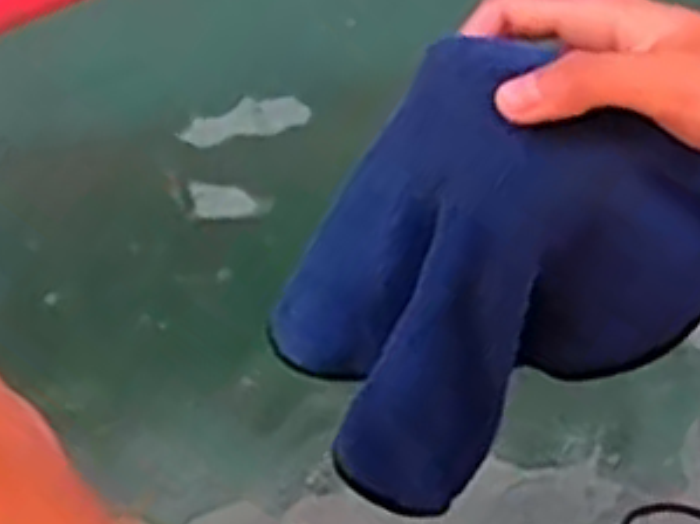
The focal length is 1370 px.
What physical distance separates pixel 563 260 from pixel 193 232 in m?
1.282

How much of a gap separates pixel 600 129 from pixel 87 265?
1.343 metres

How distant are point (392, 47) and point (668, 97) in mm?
1523

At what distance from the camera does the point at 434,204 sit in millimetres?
495

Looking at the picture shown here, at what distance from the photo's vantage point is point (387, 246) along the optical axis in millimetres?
519

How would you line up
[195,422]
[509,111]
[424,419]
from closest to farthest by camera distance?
1. [509,111]
2. [424,419]
3. [195,422]

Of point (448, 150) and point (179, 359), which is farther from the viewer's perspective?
point (179, 359)

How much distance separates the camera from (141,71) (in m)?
1.958

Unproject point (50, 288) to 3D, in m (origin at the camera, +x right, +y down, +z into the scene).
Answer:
(-0.370, 0.033, 1.725)

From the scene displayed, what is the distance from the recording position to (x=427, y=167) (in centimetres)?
49.7

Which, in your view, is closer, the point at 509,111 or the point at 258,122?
the point at 509,111

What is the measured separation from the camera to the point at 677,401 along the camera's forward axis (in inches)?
64.17

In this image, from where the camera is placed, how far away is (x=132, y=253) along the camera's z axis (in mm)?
1744

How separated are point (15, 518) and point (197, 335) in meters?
1.356

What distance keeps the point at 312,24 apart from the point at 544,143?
1.525m

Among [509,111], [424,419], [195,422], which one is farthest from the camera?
[195,422]

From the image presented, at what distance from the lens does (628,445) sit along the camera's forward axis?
1.623m

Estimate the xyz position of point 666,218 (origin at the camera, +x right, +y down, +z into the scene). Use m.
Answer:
(0.114, -0.016, 0.488)

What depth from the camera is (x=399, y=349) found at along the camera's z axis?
51.0 centimetres

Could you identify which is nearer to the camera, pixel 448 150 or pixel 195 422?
pixel 448 150

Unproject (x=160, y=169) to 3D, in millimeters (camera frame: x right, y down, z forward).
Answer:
(-239, -117, 1756)

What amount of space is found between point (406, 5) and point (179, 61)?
0.333 meters

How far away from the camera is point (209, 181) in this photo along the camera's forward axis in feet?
5.749
